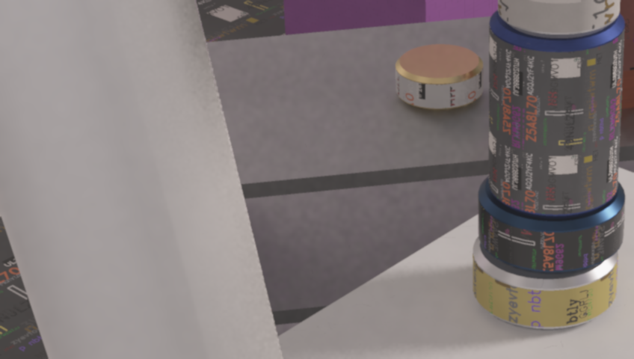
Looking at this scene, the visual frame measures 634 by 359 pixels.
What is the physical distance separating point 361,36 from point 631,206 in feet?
2.466

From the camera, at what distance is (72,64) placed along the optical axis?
0.505m

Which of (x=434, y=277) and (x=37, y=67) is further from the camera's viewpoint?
(x=434, y=277)

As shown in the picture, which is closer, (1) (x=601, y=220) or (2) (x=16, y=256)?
(2) (x=16, y=256)

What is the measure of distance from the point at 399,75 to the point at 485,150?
5.21 inches

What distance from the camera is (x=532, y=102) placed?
968mm

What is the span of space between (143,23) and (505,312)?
55.7cm

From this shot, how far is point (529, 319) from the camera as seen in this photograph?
1024 millimetres

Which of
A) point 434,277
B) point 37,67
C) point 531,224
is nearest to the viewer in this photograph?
point 37,67

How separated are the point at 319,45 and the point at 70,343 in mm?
1300

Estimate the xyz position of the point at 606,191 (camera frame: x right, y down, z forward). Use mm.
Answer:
(163, 7, 1004)

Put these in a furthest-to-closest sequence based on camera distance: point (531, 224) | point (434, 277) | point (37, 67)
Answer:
point (434, 277) → point (531, 224) → point (37, 67)

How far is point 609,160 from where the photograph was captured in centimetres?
99.6

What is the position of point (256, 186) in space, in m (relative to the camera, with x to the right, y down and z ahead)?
(-0.055, 0.006, 1.601)

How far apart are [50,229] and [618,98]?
1.685ft

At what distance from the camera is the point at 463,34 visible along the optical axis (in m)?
1.861

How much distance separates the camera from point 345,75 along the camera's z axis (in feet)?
5.861

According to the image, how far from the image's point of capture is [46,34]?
49.9cm

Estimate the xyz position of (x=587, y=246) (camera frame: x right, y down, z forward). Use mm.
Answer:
(153, 38, 1008)

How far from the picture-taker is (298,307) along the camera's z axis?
1671mm

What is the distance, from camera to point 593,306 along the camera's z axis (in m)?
1.026

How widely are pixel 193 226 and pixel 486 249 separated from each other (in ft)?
1.666
